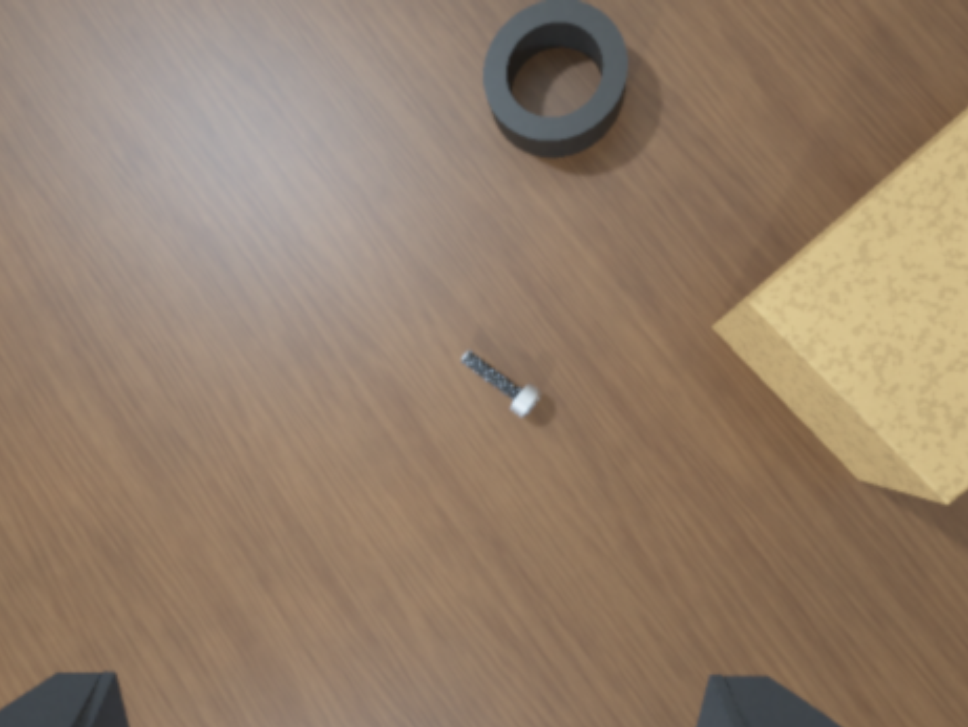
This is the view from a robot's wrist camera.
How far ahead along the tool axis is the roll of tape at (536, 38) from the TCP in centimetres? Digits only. 21.6
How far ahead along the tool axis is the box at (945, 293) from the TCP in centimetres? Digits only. 10.2
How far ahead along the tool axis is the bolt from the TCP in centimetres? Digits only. 16.3
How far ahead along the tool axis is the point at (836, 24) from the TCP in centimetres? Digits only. 20.6
